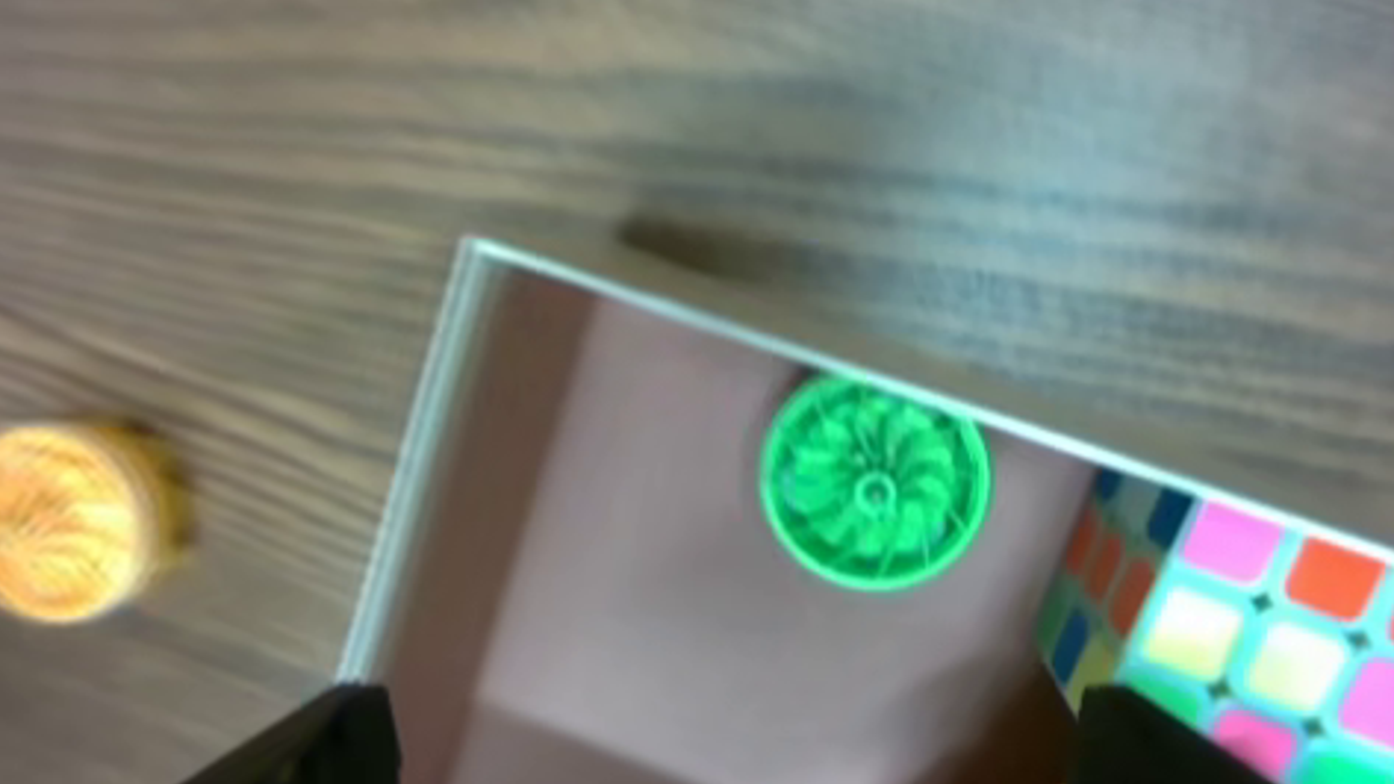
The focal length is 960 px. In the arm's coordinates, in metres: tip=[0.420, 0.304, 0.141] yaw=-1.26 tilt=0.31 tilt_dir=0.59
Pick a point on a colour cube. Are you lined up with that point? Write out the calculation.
Colour cube: at (1298, 644)
Spot straight below the gripper: (767, 472)
Error right in the picture ≈ 0.099 m
Error up in the picture ≈ -0.022 m
Picture right, in the arm's axes = (cos(yaw), sin(yaw)) = (cos(-1.26), sin(-1.26)) = (0.306, -0.952)
Picture up, in the arm's axes = (-sin(yaw), cos(yaw)) = (0.952, 0.306)
Move = error right * picture right + error up * picture up = 0.099 * (0.306, -0.952) + (-0.022) * (0.952, 0.306) = (0.009, -0.101) m
Target = tip + move = (0.420, 0.304) + (0.009, -0.101) = (0.429, 0.203) m
Length of the move = sqrt(0.009^2 + (-0.101)^2) = 0.101 m
Lined up (within 0.02 m)? 0.101 >= 0.02, so no
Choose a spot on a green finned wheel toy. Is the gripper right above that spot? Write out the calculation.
Green finned wheel toy: at (873, 470)
Spot straight below the gripper: (767, 472)
Error right in the picture ≈ 0.023 m
Error up in the picture ≈ 0.001 m
Picture right, in the arm's axes = (cos(yaw), sin(yaw)) = (cos(-1.26), sin(-1.26)) = (0.306, -0.952)
Picture up, in the arm's axes = (-sin(yaw), cos(yaw)) = (0.952, 0.306)
Move = error right * picture right + error up * picture up = 0.023 * (0.306, -0.952) + 0.001 * (0.952, 0.306) = (0.008, -0.022) m
Target = tip + move = (0.420, 0.304) + (0.008, -0.022) = (0.428, 0.282) m
Length of the move = sqrt(0.008^2 + (-0.022)^2) = 0.023 m
Lined up (within 0.02 m)? 0.023 >= 0.02, so no
